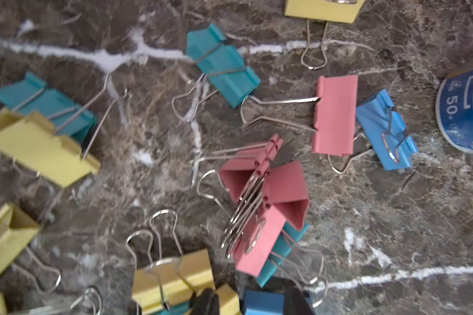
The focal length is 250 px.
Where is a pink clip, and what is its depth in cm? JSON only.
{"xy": [334, 137], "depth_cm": 16.9}
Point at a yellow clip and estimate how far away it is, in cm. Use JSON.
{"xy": [21, 137], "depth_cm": 12.9}
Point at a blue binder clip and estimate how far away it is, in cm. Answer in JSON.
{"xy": [26, 95], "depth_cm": 15.8}
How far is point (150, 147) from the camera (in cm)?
17.7
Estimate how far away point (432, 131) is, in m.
0.19
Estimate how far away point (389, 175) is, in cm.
18.9
